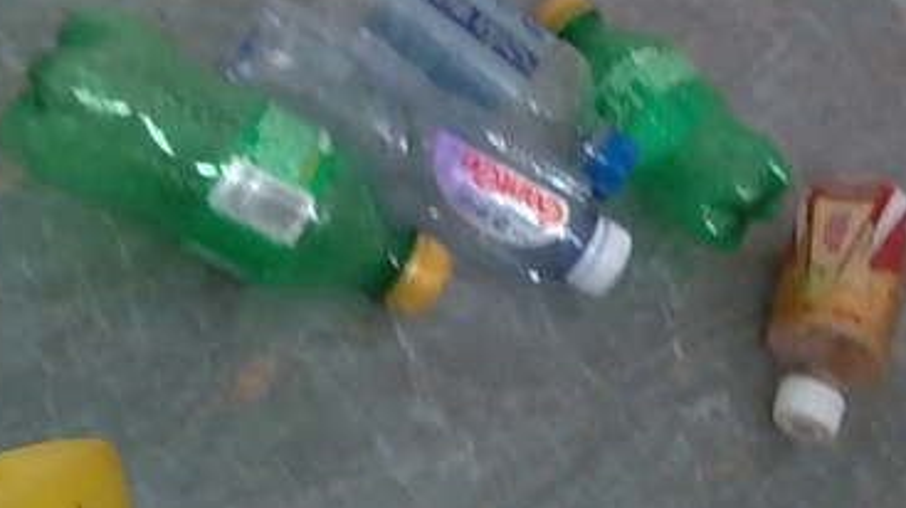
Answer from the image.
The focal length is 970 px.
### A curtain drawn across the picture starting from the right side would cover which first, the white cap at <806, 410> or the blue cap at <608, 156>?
the white cap

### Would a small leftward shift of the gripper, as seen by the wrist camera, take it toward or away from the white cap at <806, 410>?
away from

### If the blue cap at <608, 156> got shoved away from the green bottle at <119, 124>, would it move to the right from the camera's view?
yes

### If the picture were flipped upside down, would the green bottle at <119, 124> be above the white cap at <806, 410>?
no

